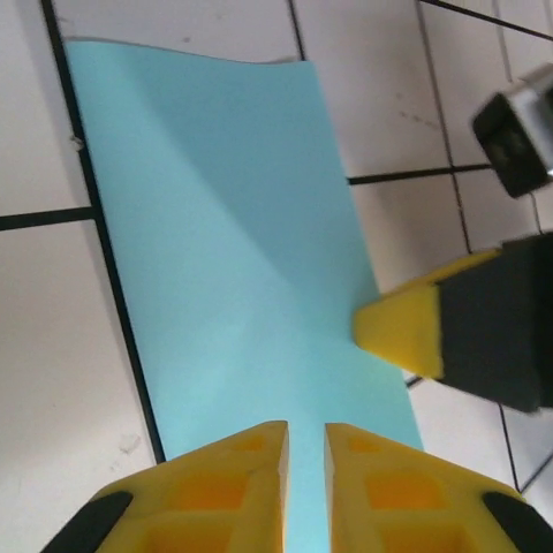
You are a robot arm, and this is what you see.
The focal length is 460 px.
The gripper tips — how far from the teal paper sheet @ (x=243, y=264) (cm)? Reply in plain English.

The teal paper sheet @ (x=243, y=264) is located 8.6 cm from the end effector's fingertips.

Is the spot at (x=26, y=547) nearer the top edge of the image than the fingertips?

No.

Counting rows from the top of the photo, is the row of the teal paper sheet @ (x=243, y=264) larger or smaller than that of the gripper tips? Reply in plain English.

The row number is smaller for the teal paper sheet @ (x=243, y=264).

